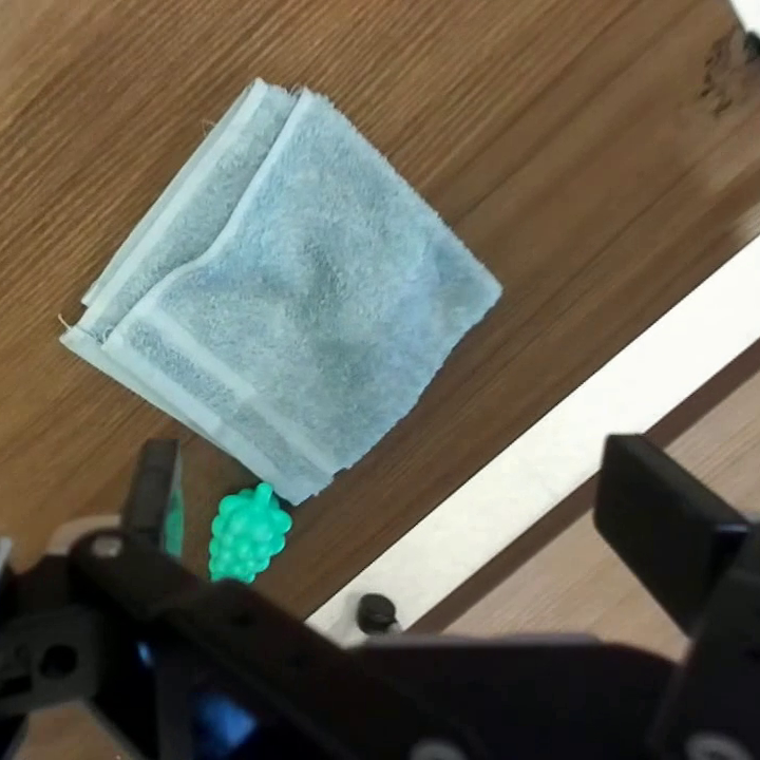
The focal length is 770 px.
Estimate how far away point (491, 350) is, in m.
0.460
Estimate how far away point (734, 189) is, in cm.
44.0
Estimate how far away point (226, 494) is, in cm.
47.2
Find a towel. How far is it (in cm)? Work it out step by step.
Pixel: (290, 299)
Endpoints: (188, 425), (392, 168)
Size in pixels = sqrt((392 - 188)^2 + (425 - 168)^2) = 328 px
Actual size: about 17.8 cm
Distance = focal length * actual size / size in pixels = 770 * 17.8 / 328 = 41.8 cm
